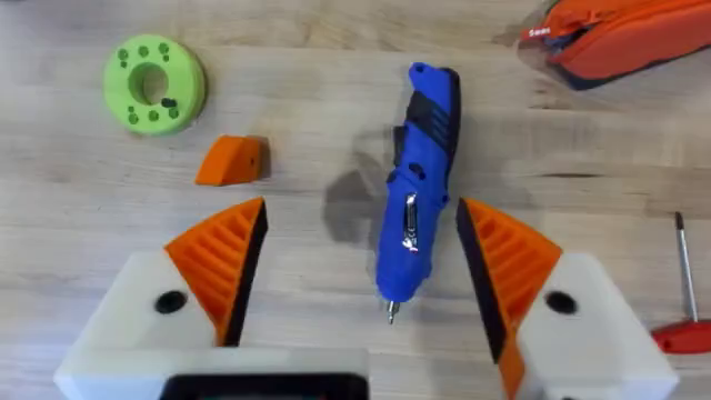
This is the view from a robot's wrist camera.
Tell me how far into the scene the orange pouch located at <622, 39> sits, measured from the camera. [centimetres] Approx. 28.3 cm
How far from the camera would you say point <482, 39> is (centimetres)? Approx. 36.3 cm
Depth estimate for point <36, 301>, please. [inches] Approx. 16.1 in
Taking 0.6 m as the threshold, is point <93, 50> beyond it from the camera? No
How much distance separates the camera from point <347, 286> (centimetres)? Approx. 38.9 cm
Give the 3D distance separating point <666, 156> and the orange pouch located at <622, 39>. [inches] Approx. 5.5 in
